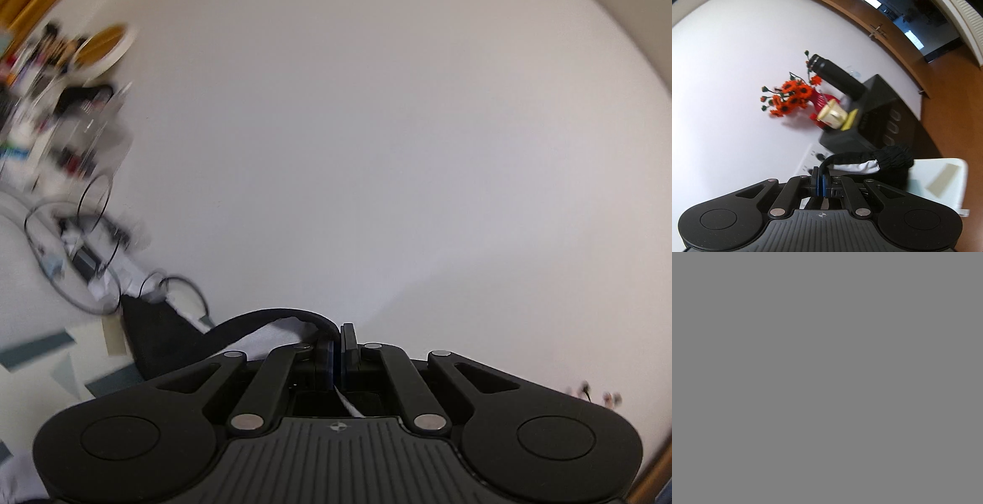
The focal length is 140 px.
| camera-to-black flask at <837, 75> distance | 0.513 m |
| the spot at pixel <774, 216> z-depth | 0.052 m |
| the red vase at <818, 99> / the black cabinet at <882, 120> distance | 0.276 m |
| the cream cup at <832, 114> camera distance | 0.494 m |
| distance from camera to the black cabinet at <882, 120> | 0.495 m |
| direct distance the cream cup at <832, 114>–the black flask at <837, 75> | 0.155 m |
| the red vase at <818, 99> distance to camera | 0.609 m |
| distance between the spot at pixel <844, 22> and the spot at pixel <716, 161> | 1.296 m |
